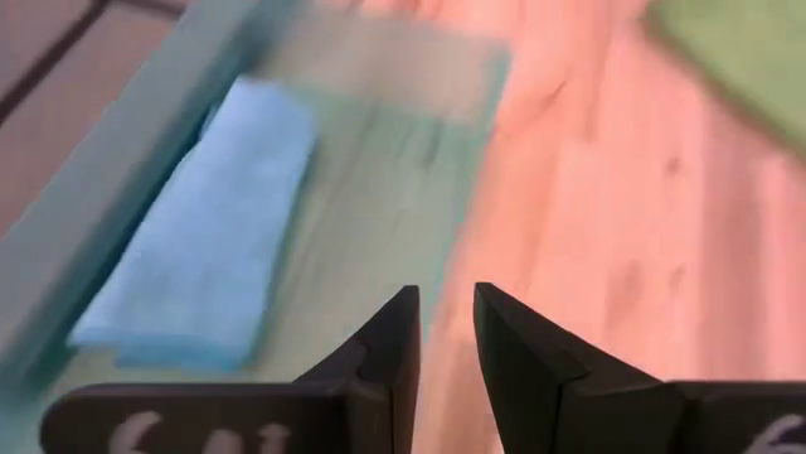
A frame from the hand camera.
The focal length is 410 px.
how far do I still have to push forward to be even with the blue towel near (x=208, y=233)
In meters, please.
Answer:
0.087 m from the fingertips.
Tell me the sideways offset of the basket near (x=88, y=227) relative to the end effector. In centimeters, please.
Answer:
17.1 cm to the left, more or less.
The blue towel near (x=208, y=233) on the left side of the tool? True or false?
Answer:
true
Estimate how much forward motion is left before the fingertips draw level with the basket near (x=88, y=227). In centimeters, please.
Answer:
The basket near (x=88, y=227): 9.5 cm.
